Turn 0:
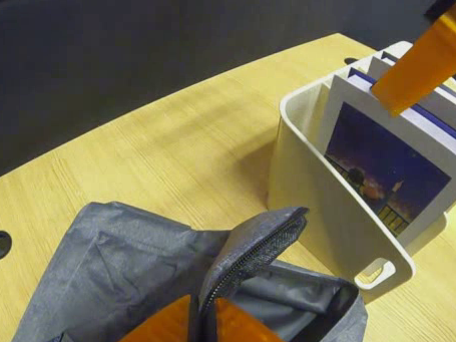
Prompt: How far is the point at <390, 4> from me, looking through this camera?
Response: About 80.4 cm

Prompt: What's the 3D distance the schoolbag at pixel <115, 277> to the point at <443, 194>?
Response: About 36.6 cm

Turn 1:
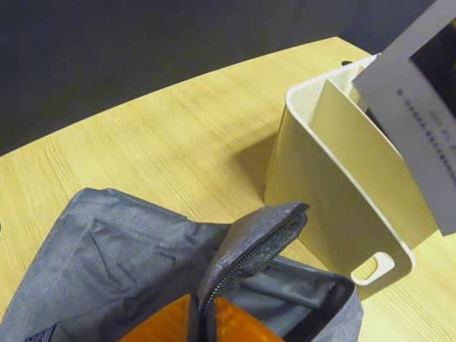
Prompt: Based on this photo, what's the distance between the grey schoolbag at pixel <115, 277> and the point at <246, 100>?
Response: About 44.8 cm

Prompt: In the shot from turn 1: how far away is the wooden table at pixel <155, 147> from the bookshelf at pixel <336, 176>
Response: About 31.1 cm

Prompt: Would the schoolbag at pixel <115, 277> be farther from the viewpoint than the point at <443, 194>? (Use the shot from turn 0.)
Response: Yes

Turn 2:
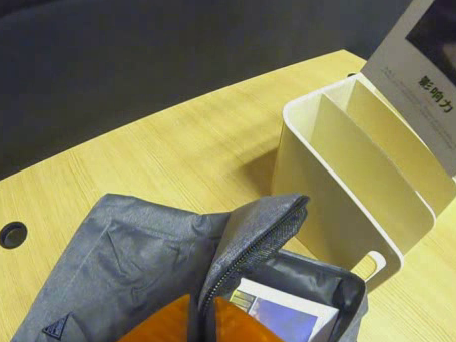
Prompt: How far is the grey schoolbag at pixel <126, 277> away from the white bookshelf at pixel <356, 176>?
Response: About 34.7 cm

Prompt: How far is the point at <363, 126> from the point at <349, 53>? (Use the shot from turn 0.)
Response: About 65.0 cm

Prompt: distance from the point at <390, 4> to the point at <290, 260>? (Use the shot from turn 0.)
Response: About 94.6 cm

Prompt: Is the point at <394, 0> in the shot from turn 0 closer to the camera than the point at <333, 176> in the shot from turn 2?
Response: No

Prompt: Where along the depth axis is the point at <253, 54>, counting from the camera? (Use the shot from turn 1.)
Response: About 70.6 cm

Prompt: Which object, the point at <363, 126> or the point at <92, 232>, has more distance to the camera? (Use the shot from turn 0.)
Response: The point at <92, 232>

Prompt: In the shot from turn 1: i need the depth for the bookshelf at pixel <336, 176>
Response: About 31.4 cm

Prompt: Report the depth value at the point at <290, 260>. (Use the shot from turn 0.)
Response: About 41.7 cm

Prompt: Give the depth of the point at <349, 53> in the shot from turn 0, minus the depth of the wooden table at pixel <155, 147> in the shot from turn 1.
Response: 29.4 cm

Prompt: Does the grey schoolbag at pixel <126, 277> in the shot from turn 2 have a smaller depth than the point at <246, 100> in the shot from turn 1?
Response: Yes

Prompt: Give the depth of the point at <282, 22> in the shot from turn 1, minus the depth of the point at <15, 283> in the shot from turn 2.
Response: 27.7 cm

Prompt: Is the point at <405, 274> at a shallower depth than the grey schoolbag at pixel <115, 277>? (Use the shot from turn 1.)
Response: Yes

